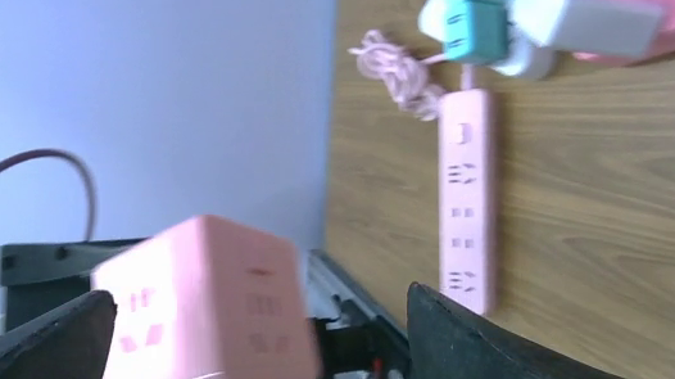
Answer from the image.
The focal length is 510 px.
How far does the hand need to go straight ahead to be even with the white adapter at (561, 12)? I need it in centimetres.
About 17.1 cm.
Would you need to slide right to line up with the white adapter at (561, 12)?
Yes.
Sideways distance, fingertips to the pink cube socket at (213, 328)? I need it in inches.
Left by 0.6 in.
